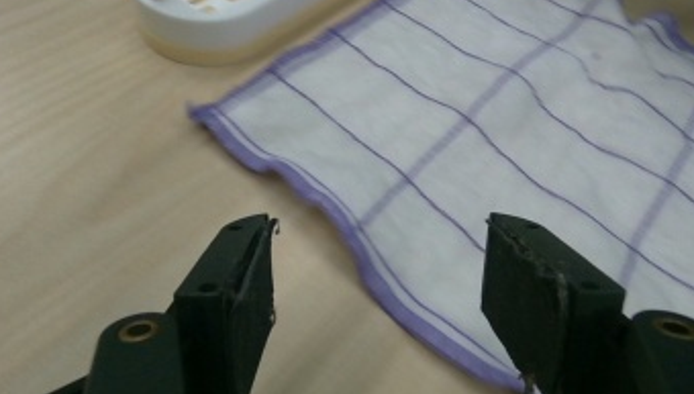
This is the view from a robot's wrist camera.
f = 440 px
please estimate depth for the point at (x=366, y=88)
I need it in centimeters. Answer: Somewhere near 22.0 cm.
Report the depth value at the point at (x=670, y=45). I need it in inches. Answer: Somewhere near 10.7 in.
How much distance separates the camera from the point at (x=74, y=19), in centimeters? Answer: It's about 21.8 cm away.
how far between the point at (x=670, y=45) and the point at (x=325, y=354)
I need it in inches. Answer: 11.0 in or so.
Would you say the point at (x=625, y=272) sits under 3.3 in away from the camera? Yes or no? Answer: No.
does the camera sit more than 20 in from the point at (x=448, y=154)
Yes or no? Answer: No.
